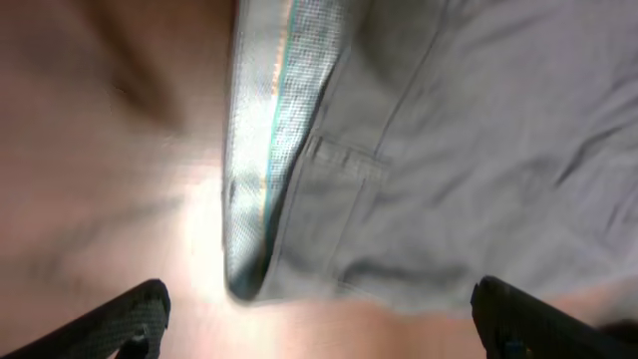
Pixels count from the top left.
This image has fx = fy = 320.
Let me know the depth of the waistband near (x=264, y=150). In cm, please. 15.3 centimeters
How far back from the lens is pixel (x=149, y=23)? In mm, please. 119 millimeters
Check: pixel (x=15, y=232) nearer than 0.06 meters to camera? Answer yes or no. no
